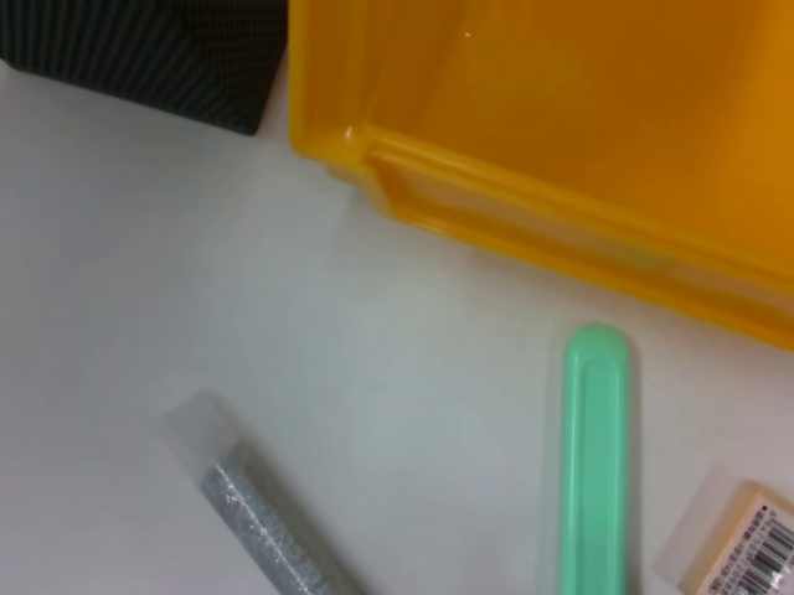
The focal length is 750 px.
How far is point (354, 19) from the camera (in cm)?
13.1
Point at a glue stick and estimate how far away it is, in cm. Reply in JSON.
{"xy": [267, 528], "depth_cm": 18.7}
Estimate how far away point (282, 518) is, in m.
0.188
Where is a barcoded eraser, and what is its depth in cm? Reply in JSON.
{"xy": [746, 552], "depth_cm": 18.5}
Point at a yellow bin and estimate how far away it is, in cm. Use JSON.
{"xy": [521, 210], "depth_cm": 14.6}
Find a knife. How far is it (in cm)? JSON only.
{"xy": [597, 458], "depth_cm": 18.9}
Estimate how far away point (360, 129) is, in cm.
14.5
